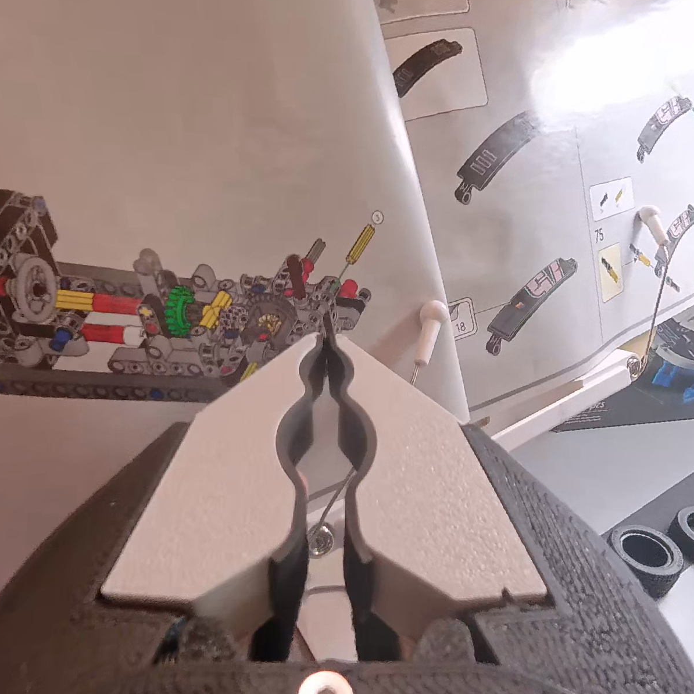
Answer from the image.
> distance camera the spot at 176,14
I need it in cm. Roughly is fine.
14 centimeters
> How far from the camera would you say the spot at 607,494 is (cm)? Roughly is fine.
38 centimeters
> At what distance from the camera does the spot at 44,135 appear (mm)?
126 millimeters
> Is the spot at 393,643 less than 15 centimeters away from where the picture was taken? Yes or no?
no
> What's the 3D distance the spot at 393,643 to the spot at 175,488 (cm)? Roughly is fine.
24 centimeters
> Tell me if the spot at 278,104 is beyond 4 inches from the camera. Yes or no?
yes
